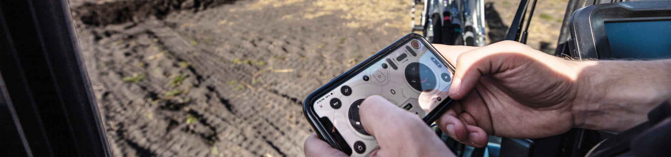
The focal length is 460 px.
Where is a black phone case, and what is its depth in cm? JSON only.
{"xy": [356, 70], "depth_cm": 50.3}
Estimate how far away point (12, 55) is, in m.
0.34
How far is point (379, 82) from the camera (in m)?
0.51
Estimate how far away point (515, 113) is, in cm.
55.9
